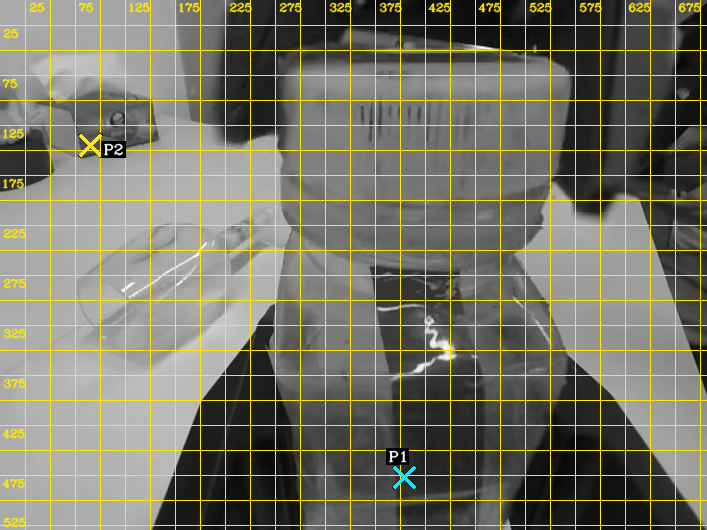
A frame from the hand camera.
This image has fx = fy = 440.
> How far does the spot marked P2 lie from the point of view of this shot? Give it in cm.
59.5 centimeters
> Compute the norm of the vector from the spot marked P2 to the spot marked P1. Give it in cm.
68.0 centimeters
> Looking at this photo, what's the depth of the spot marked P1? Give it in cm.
6.0 centimeters
